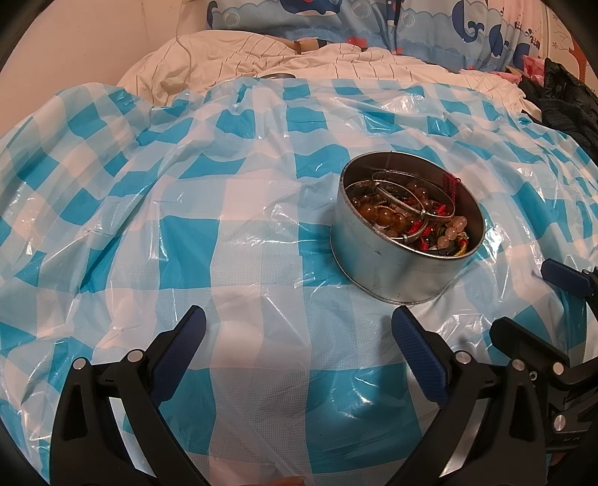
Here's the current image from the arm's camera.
Depth-wise, the blue-and-white checked plastic sheet @ <187, 243> or the spot at <353, 70>: which comes first? The blue-and-white checked plastic sheet @ <187, 243>
What's the z-distance of the spot at <142, 307> from the camera? Approximately 13.7 cm
In terms of depth, which comes first from the camera: the spot at <370, 428> or the spot at <375, 294>? The spot at <370, 428>
Guess how far the spot at <369, 437> is from the lens. Approximately 7.9 cm
Estimate how far from the lens the spot at <143, 338> is. Approximately 12.3 cm
How much is the distance from the blue-and-white checked plastic sheet @ <187, 243> to the spot at <107, 182>? Approximately 23.1 cm
Less than 11 cm from the camera: is that where the spot at <107, 182> is? Return a boolean. False
Could you tell me how far apart the spot at <143, 338> and the spot at <369, 437> really are? Approximately 15.0 cm
